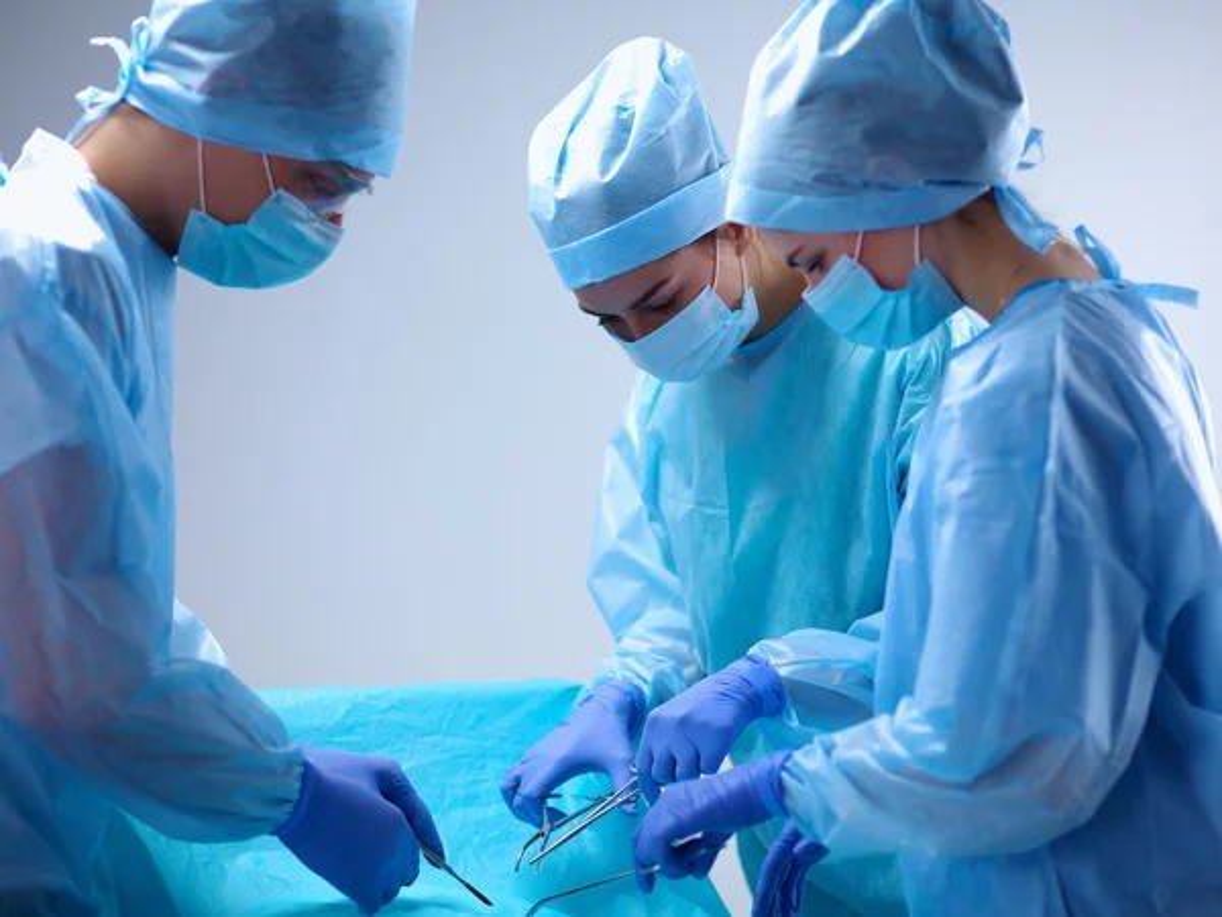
distance from camera to the metal forceps at (575, 822): 1.78 m
distance from the surgical face mask at (257, 241) to the blue latex glove at (705, 818): 0.55 m
distance between the blue surgical cap at (628, 166) and the surgical instrument at (593, 816): 0.53 m
dist point (155, 671) to the metal forceps at (575, 822): 0.45 m
the blue latex glove at (705, 818) distance to camera: 1.56 m
foreground pick, the blue surgical cap at (628, 166) vs point (131, 522): point (131, 522)
distance from point (772, 394) to point (846, 68): 0.39 m
the surgical instrument at (593, 816) camera distance: 1.70 m
